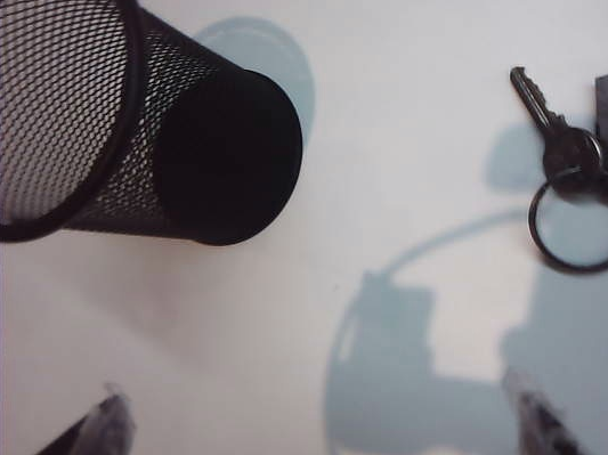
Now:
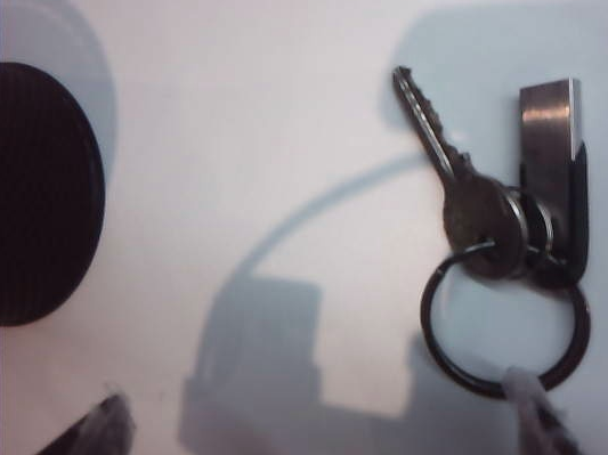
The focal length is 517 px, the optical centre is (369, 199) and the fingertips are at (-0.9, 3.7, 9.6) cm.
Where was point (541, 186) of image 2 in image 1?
out of view
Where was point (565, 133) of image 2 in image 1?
out of view
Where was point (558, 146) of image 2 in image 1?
out of view
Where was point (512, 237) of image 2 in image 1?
[592, 164]
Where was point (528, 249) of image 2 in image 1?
[602, 172]
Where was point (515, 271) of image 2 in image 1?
[593, 185]
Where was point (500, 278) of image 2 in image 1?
[582, 191]
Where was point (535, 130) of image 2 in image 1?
[605, 102]
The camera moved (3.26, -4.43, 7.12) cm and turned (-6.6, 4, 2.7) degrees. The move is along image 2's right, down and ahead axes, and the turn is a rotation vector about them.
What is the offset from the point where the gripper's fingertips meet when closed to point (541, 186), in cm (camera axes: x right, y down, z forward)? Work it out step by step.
Match in image 1: out of view, so can't triangulate
Depth ~ 11.2 cm
Right of the camera = (x - centre x) * depth / focal length = (541 - 369) * 11.2 / 517 = 3.7 cm
Down from the camera = (y - centre y) * depth / focal length = (186 - 199) * 11.2 / 517 = -0.3 cm
From the fingertips = (right, down, depth) - fingertips = (3.7, -0.3, 11.2) - (-0.9, 3.7, 9.6) = (4.6, -4.0, 1.6) cm
Would the fingertips close on that exact spot? no
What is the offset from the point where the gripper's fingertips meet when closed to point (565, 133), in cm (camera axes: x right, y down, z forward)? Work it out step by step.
Match in image 1: out of view, so can't triangulate
Depth ~ 10.8 cm
Right of the camera = (x - centre x) * depth / focal length = (565 - 369) * 10.8 / 517 = 4.1 cm
Down from the camera = (y - centre y) * depth / focal length = (133 - 199) * 10.8 / 517 = -1.4 cm
From the fingertips = (right, down, depth) - fingertips = (4.1, -1.4, 10.8) - (-0.9, 3.7, 9.6) = (5.0, -5.1, 1.2) cm
Would the fingertips close on that exact spot? no
